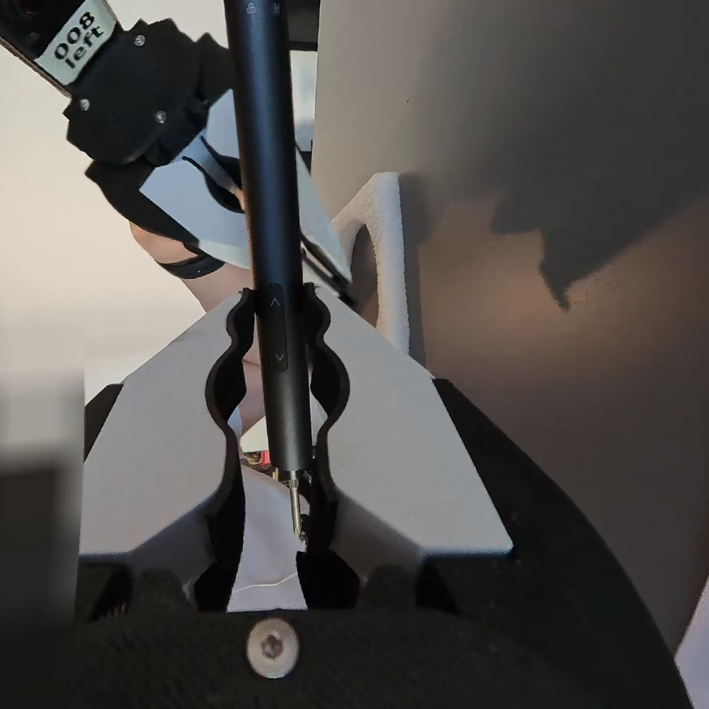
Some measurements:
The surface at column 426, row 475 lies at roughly 7.9 cm from the camera.
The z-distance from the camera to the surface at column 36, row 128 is 185.3 cm.
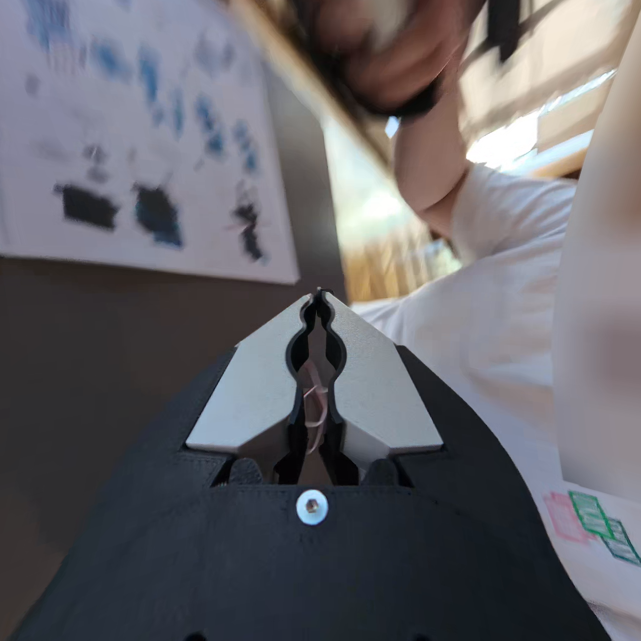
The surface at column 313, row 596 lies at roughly 4.0 cm from the camera.
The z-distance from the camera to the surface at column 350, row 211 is 296.0 cm.
